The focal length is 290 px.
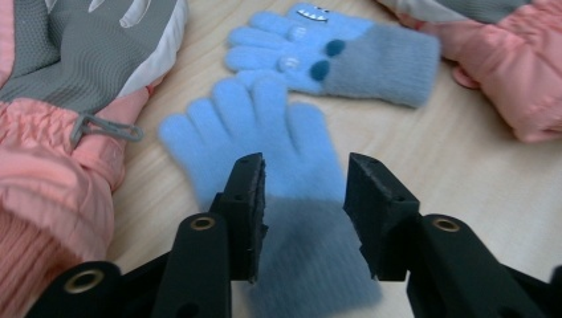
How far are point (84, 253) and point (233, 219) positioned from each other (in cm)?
6.3

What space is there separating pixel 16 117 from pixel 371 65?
0.177m

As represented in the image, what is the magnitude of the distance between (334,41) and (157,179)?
134mm

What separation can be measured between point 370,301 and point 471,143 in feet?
0.352

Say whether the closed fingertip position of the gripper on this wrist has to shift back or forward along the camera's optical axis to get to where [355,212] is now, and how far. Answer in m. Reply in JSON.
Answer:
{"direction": "back", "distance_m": 0.018}

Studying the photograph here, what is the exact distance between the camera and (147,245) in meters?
0.136

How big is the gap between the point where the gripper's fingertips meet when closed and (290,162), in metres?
0.034

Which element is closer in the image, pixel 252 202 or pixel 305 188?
pixel 252 202

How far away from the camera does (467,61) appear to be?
0.173 m

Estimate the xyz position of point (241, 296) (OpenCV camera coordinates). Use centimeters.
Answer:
(-1.7, 6.1, 12.7)

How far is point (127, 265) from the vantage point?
132mm

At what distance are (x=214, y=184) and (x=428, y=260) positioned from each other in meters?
0.099

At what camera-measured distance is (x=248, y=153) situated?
0.498 feet

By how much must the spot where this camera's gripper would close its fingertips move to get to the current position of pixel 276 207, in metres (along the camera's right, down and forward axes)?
(-0.012, 0.016, 0.025)

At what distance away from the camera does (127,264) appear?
0.132 meters

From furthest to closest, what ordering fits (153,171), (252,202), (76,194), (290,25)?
(290,25)
(153,171)
(76,194)
(252,202)

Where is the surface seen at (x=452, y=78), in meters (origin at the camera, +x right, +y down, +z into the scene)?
(0.112, -0.053, 0.187)

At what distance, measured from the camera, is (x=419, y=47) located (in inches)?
6.91

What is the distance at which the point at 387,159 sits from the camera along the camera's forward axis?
0.159m

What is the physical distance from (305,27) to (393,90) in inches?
2.97

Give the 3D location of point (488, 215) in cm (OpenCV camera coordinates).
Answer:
(10.5, 2.8, 14.5)

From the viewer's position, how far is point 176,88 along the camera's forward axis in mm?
181

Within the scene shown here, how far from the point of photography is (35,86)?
0.127 metres

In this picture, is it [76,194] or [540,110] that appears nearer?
[76,194]

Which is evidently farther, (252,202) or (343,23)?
(343,23)

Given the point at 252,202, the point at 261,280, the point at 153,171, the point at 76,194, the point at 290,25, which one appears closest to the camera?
the point at 252,202

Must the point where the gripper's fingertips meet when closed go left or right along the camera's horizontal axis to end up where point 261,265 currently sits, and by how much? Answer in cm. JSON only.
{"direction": "left", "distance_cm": 1.8}
